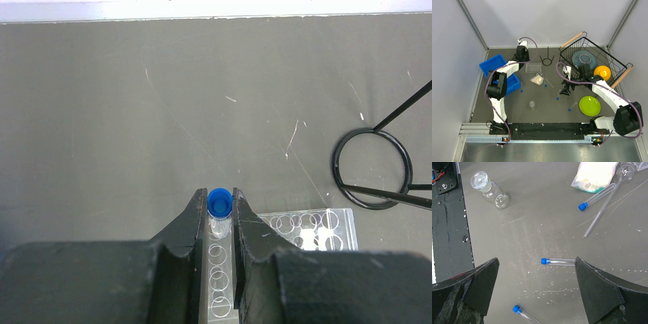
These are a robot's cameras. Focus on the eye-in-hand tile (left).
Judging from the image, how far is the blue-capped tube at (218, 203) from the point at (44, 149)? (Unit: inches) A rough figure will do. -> 8 inches
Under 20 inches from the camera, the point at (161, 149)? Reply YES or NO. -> YES
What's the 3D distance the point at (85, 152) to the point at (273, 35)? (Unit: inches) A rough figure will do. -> 9 inches
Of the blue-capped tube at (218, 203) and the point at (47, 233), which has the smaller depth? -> the blue-capped tube at (218, 203)
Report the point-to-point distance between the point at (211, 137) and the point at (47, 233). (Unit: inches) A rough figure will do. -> 7 inches
